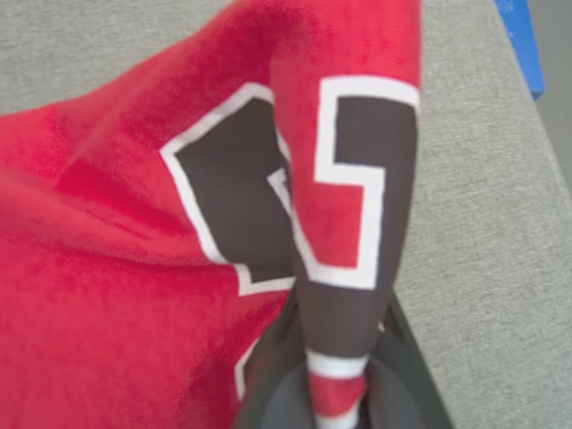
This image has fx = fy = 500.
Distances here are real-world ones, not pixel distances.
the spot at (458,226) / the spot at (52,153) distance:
15 centimetres.
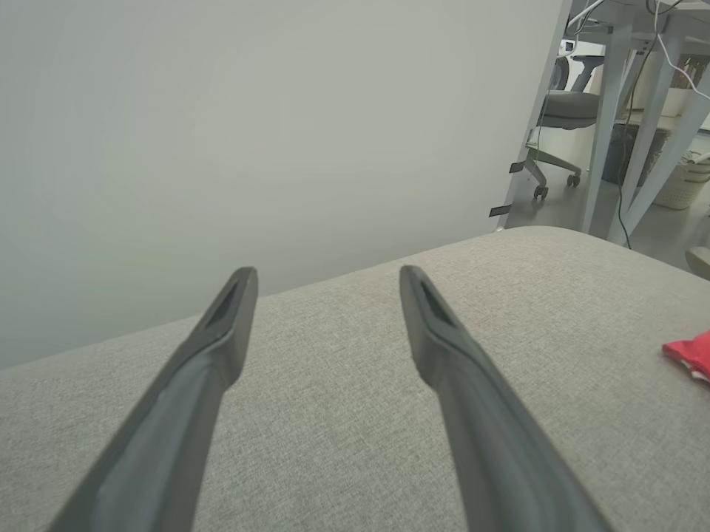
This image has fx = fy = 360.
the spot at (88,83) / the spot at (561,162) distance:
223 centimetres.
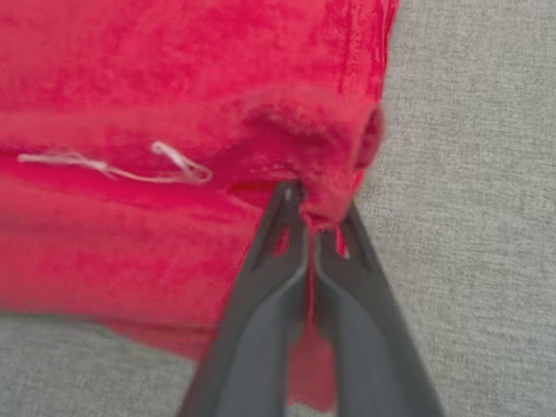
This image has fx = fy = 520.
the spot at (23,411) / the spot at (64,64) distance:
13 centimetres.
